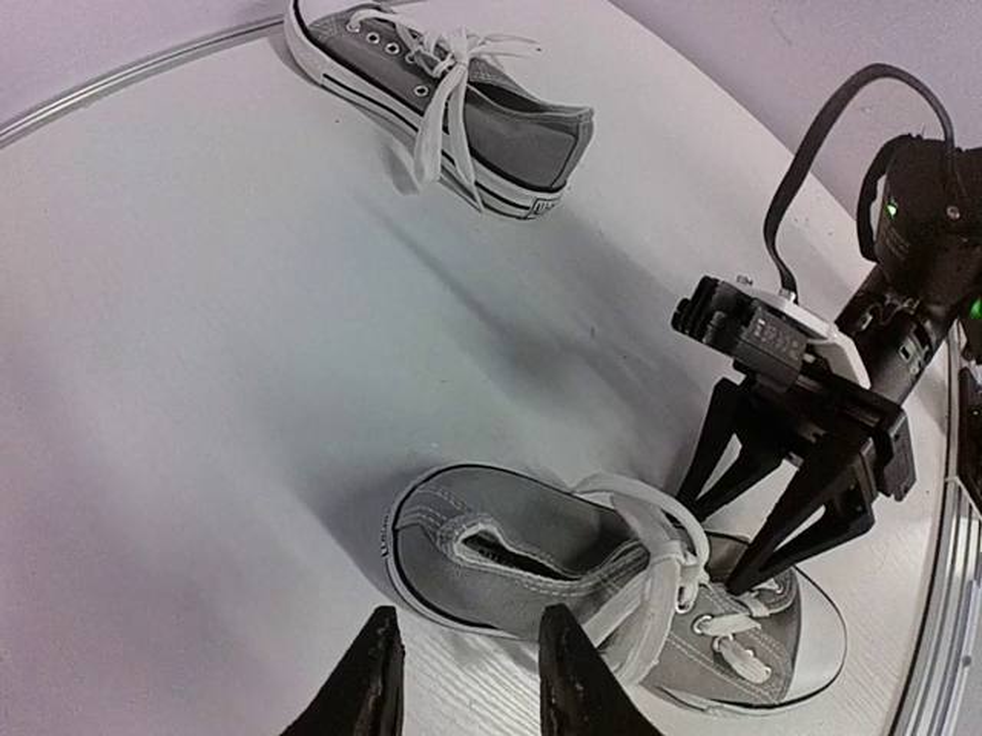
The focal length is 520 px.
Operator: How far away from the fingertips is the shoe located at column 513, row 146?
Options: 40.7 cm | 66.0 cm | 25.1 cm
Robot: 25.1 cm
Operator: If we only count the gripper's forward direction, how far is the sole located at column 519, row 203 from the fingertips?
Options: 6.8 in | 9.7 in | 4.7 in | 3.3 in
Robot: 9.7 in
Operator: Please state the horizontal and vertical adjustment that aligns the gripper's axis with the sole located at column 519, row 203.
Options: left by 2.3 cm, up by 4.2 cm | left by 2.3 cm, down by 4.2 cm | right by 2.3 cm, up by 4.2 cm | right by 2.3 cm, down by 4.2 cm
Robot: right by 2.3 cm, up by 4.2 cm
